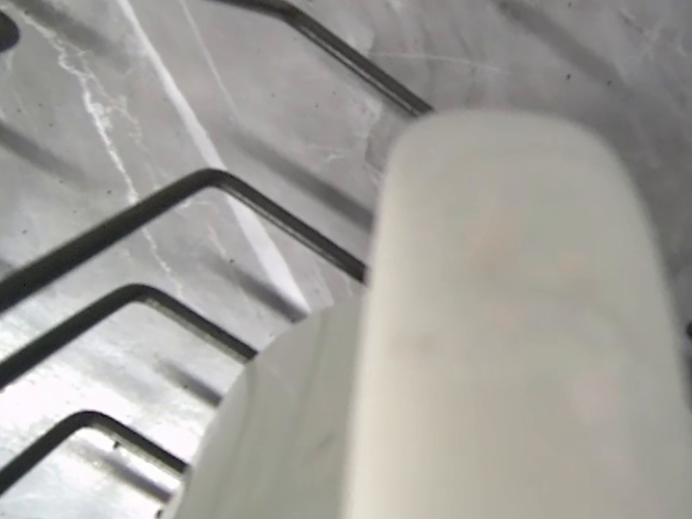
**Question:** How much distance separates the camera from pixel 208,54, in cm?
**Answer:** 13.2cm

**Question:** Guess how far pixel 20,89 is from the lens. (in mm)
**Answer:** 139mm

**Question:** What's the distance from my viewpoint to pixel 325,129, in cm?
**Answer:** 13.3cm

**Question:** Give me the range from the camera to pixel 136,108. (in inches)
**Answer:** 5.4in

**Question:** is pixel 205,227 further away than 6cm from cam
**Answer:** Yep

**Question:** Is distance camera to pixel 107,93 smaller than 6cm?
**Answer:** Nope

